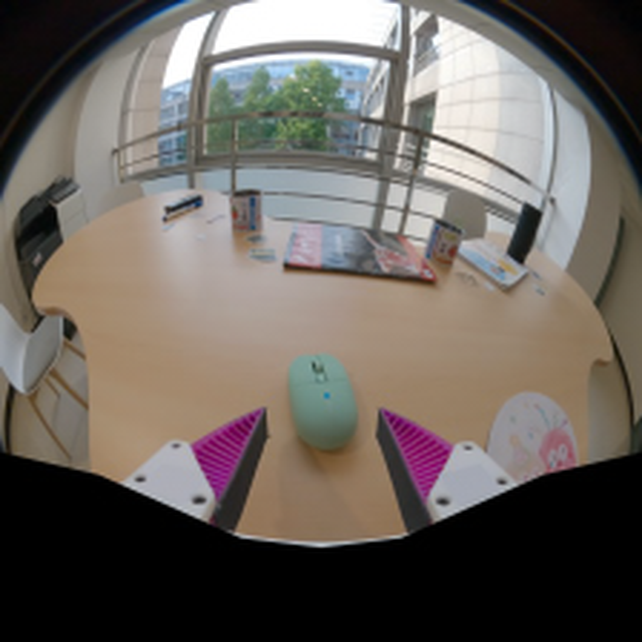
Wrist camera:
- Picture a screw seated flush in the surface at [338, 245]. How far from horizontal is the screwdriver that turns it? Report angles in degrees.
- 89°.
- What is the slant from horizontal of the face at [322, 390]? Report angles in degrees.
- 6°.
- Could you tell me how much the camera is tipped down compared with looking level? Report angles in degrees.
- 43°.
